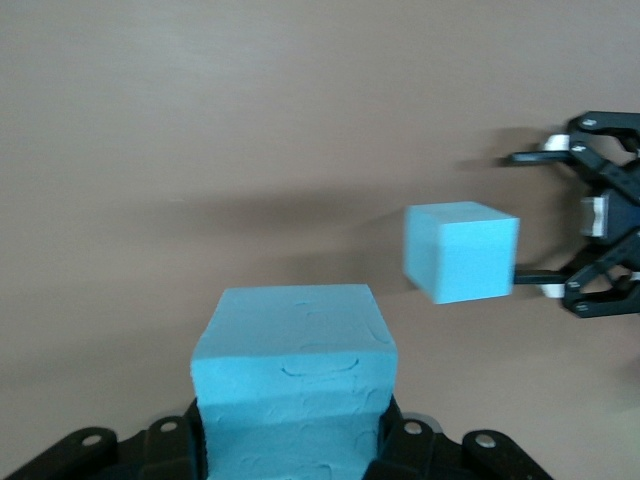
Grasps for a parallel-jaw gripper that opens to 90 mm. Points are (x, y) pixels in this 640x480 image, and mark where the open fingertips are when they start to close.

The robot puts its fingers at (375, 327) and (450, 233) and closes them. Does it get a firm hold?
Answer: No

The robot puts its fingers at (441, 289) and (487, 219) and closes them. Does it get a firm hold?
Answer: No

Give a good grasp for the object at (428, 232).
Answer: [[420, 298], [498, 203]]

